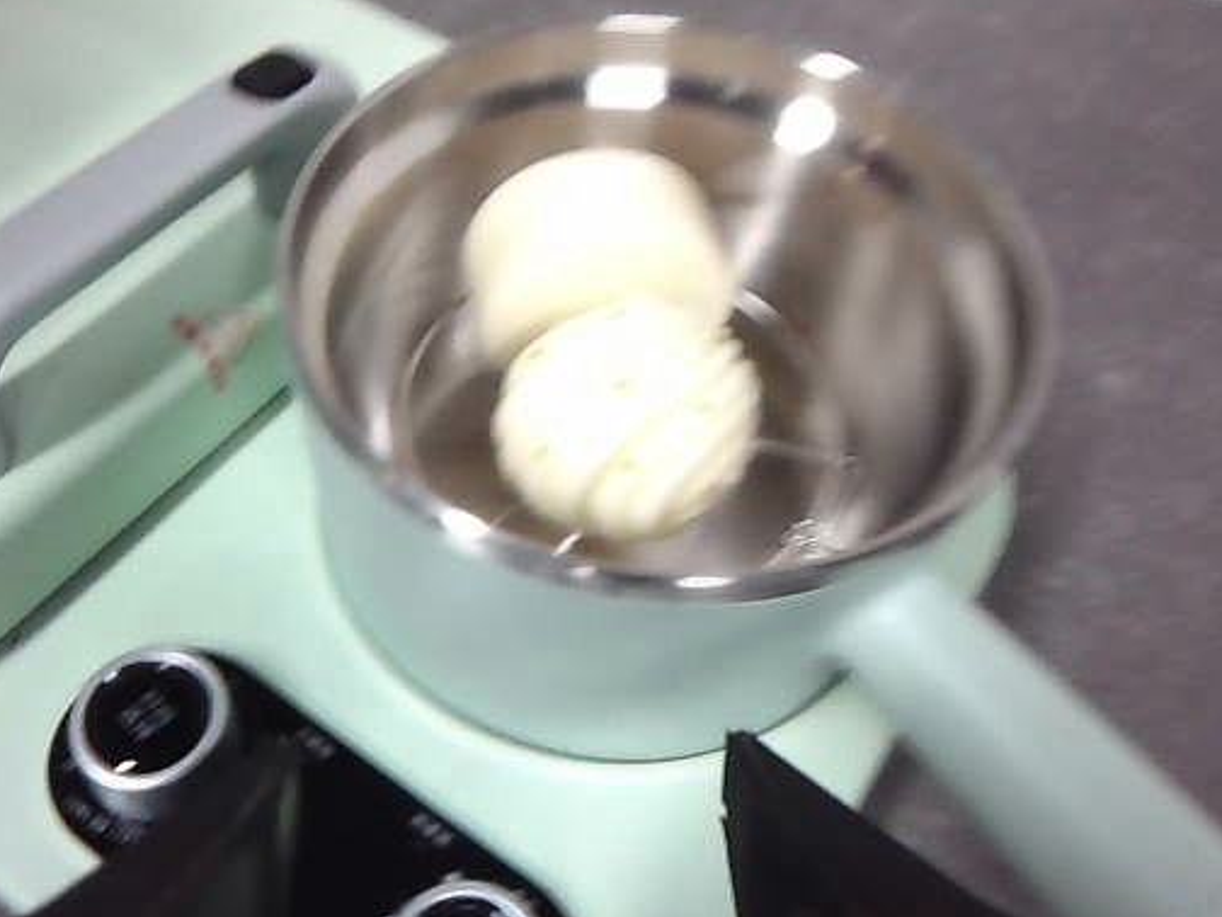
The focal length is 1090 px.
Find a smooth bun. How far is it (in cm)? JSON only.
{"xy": [587, 234], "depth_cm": 24.8}
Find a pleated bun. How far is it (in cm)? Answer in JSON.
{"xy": [629, 413], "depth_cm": 22.3}
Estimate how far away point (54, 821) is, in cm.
23.8
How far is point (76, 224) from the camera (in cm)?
23.8
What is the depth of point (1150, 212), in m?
0.455
